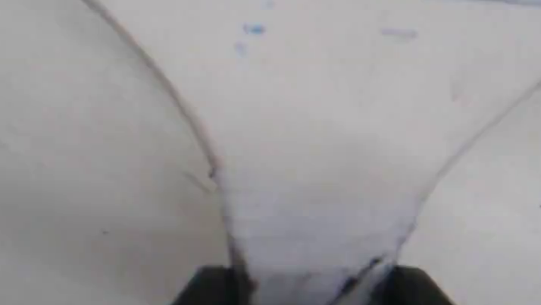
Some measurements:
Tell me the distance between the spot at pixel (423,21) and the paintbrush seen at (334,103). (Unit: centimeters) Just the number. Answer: 1.9
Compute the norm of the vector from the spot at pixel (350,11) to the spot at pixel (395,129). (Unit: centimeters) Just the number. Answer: 2.0
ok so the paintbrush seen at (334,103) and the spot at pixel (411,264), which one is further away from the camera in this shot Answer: spot at pixel (411,264)
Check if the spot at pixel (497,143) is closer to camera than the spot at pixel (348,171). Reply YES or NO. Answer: NO
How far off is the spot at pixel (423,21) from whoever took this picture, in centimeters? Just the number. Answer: 10.7
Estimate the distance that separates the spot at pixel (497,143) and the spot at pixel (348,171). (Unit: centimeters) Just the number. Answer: 8.2
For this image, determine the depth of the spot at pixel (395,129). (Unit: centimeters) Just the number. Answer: 10.6
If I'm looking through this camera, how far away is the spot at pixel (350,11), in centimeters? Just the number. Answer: 10.6
